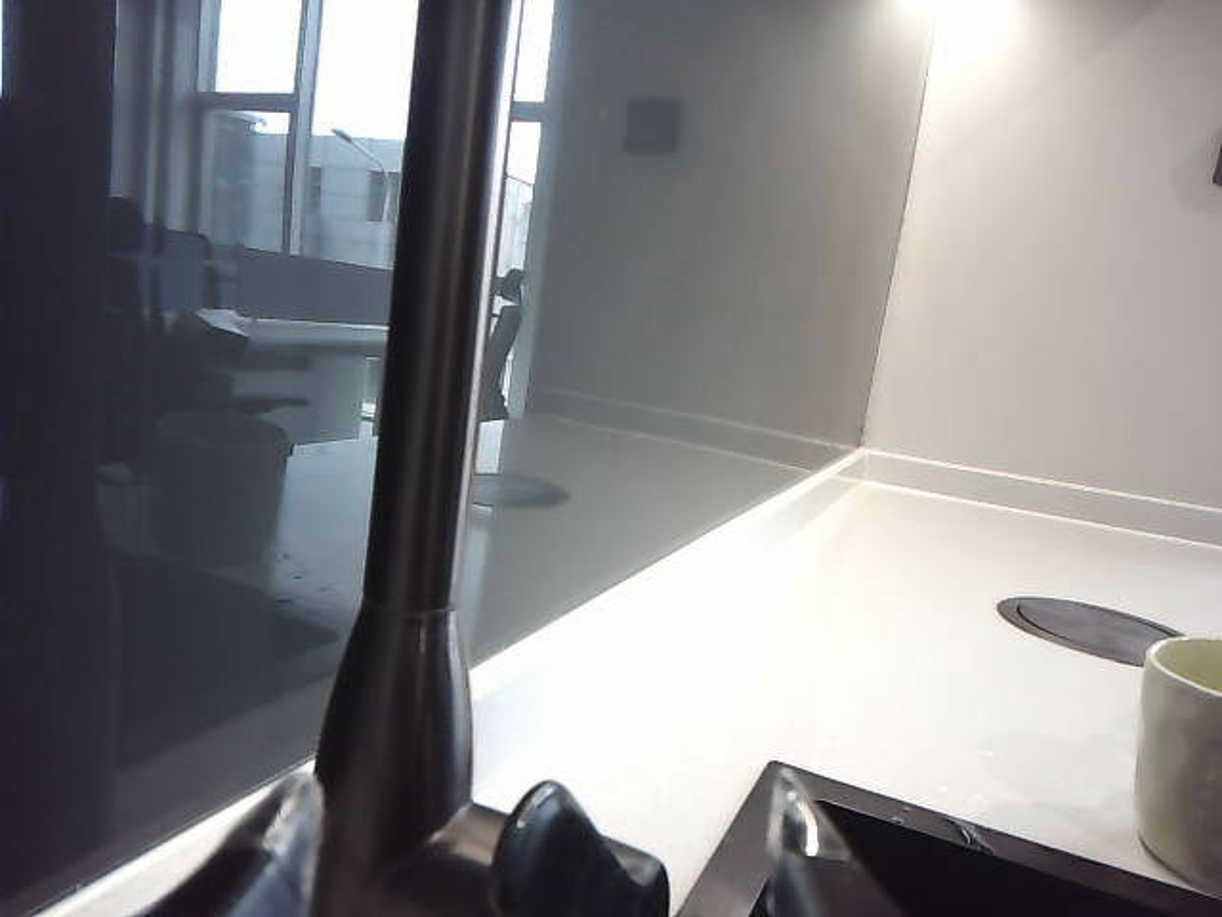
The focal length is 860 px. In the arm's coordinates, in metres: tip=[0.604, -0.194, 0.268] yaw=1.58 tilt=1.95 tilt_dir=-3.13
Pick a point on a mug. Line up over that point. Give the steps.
Mug: pixel (1177, 778)
Where the gripper would land: below the picture
Offset right in the picture ≈ 0.267 m
Offset up in the picture ≈ 0.285 m
Picture right, in the arm's axes = (cos(yaw), sin(yaw)) = (cos(1.58), sin(1.58)) = (-0.009, 1.000)
Picture up, in the arm's axes = (-sin(yaw), cos(yaw)) = (-1.000, -0.009)
Move = offset right × picture right + offset up × picture up = 0.267 × (-0.009, 1.000) + 0.285 × (-1.000, -0.009) = (-0.287, 0.264) m
Target = tip + move = (0.604, -0.194) + (-0.287, 0.264) = (0.317, 0.070) m
Length of the move = √((-0.287)² + 0.264²) = 0.390 m
Lined up before moving (within 0.02 m)? 0.390 ≥ 0.02, so no
